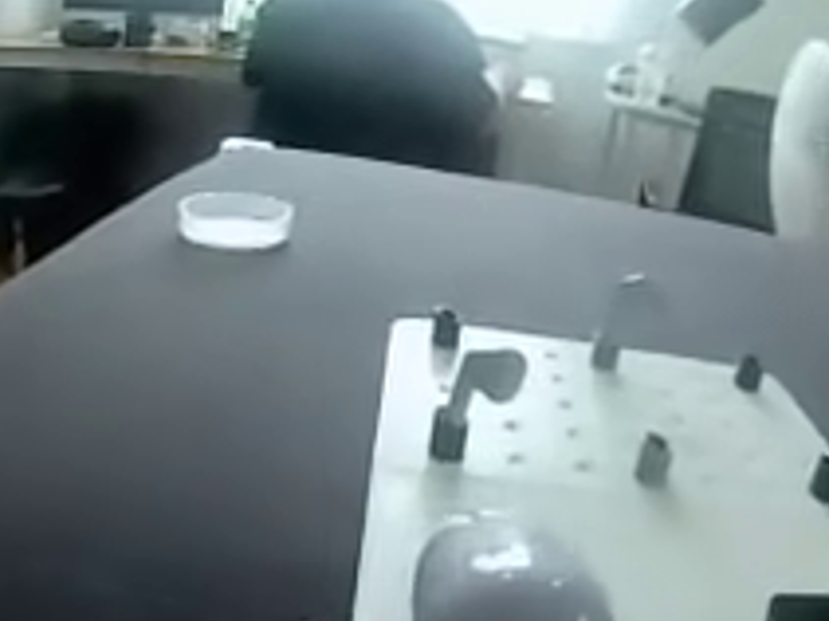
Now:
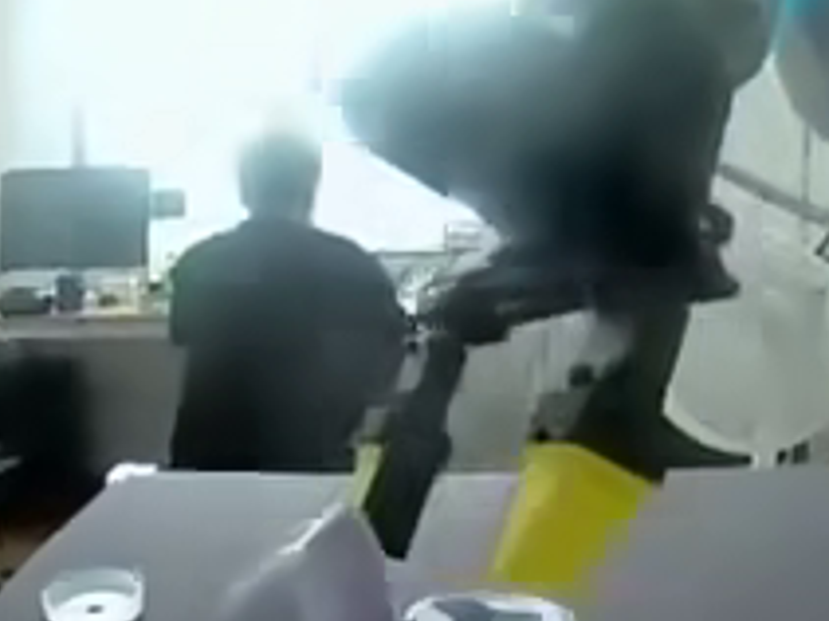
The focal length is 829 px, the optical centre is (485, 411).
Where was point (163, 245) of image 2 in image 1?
out of view
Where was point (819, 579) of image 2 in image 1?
out of view
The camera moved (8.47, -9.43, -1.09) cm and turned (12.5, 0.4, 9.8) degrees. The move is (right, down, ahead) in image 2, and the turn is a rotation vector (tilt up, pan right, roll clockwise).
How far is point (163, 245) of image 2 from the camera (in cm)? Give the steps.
Match in image 1: out of view, so can't triangulate
Depth by eye ≈ 247.3 cm
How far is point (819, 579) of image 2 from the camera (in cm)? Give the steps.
Match in image 1: out of view, so can't triangulate
Depth by eye ≈ 48.5 cm
